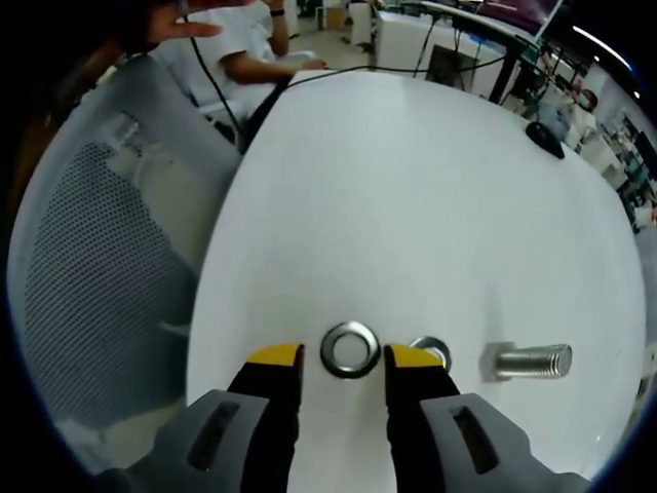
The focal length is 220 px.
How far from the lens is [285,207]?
0.160 meters

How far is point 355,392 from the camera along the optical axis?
10.9cm

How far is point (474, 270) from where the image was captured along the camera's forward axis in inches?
5.41

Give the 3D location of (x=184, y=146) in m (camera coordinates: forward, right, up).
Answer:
(0.136, -0.129, 0.089)

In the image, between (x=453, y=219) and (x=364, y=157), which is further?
(x=364, y=157)

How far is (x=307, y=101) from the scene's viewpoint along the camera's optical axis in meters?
0.227

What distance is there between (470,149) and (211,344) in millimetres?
303

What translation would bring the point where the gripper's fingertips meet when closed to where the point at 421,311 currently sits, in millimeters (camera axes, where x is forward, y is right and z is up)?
(2, 50, 23)

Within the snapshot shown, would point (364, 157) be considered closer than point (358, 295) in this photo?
No

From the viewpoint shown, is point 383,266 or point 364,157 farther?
point 364,157

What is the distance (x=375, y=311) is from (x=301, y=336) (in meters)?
0.047

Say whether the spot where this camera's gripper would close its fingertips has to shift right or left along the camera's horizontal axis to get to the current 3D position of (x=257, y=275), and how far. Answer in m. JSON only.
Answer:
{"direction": "left", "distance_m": 0.057}

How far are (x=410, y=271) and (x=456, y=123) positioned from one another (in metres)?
0.218

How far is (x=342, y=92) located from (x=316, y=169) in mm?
156

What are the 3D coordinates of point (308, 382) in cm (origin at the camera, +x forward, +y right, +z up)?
(11.2, -1.6, -7.8)

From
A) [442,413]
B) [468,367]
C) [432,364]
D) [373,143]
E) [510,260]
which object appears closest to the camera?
[442,413]

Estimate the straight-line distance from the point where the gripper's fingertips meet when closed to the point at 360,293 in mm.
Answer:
38

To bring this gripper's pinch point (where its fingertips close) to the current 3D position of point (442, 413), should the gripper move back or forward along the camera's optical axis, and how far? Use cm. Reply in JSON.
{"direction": "back", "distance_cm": 7.8}

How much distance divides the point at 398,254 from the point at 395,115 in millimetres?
176

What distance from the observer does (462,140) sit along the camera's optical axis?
198mm

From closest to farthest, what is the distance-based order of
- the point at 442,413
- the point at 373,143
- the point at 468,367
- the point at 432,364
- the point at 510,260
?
the point at 442,413
the point at 432,364
the point at 468,367
the point at 510,260
the point at 373,143

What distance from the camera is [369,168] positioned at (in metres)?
0.175

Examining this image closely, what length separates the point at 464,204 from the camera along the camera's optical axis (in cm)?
16.0

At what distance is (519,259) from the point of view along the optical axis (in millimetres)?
140

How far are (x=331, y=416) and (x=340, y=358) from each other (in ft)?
0.126

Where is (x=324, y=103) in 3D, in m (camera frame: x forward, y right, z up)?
(0.223, -0.014, 0.182)

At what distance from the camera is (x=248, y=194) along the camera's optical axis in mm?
167
